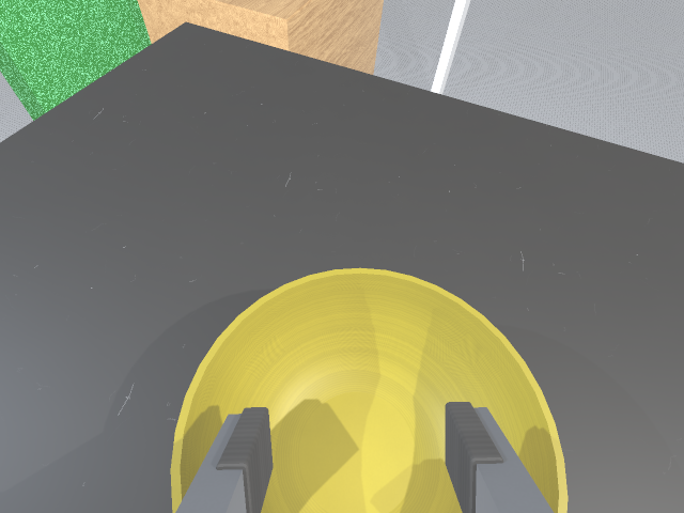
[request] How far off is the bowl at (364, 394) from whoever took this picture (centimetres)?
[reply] 20 centimeters
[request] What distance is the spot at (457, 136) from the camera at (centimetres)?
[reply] 34 centimeters
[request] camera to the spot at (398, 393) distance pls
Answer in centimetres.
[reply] 20 centimeters
